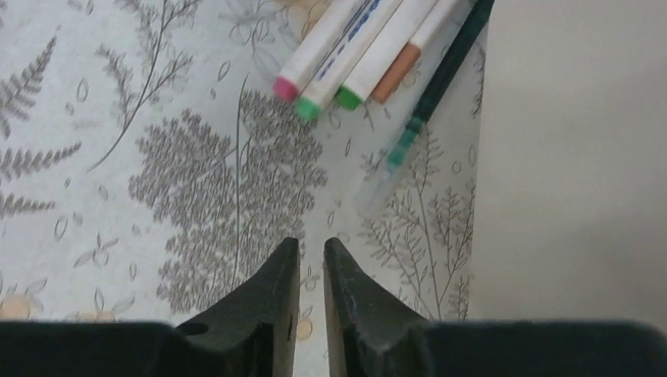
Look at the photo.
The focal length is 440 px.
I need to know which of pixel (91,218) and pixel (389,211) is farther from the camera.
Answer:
Pixel (389,211).
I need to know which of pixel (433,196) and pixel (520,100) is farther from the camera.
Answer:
Pixel (433,196).
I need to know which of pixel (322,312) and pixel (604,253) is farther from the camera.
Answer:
Pixel (322,312).
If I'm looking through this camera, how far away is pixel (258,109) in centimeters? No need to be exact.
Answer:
20 centimeters.
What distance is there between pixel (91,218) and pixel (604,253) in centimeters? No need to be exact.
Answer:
19 centimeters.
